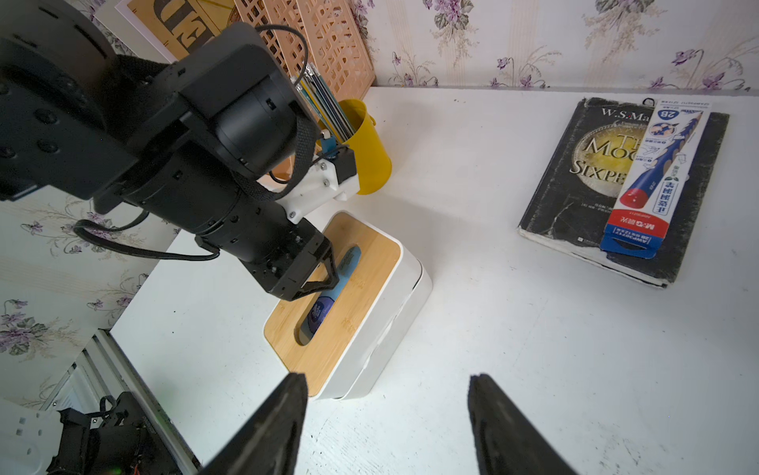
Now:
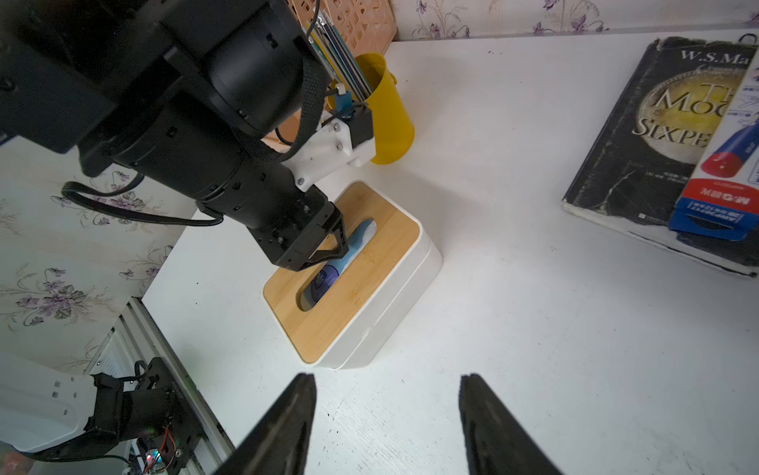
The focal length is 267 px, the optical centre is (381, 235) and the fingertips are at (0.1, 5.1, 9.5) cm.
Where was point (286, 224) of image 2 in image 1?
[279, 255]
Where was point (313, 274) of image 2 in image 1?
[309, 307]
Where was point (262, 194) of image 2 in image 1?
[257, 227]
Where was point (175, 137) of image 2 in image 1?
[180, 179]
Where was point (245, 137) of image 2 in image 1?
[243, 178]
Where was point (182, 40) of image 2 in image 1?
[196, 106]
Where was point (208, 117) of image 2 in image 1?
[211, 161]
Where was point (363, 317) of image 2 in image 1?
[357, 344]
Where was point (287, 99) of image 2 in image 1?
[281, 148]
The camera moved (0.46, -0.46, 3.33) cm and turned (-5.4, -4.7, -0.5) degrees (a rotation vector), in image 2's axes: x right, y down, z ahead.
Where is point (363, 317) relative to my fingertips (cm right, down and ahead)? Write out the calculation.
Same point in image 1: (357, 344)
Lens distortion: small, but non-square pixels can throw off triangulation
Depth ≈ 26.8 cm
Right of the camera ≈ -1.8 cm
Down from the camera ≈ 7.6 cm
From the fingertips = (right, down, depth) − fingertips = (-1.8, 7.6, 26.8) − (0.1, 5.1, 9.5) = (-1.9, 2.5, 17.3) cm
Would closing now pinch that exact spot? no
